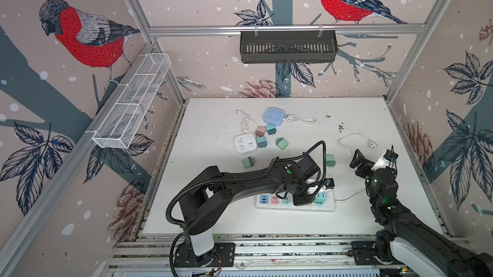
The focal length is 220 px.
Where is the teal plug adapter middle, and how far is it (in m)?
(262, 142), 1.024 m
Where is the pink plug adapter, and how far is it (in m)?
(261, 129), 1.080 m
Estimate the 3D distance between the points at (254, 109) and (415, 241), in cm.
87.2
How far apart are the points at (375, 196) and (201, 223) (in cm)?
52.0
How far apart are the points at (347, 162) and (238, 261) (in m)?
0.583
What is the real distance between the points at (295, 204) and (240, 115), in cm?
56.4
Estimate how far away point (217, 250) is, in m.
0.754
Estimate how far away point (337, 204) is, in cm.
86.2
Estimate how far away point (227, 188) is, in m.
0.475
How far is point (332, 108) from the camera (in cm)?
118.0
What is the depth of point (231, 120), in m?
1.144
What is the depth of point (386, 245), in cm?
65.2
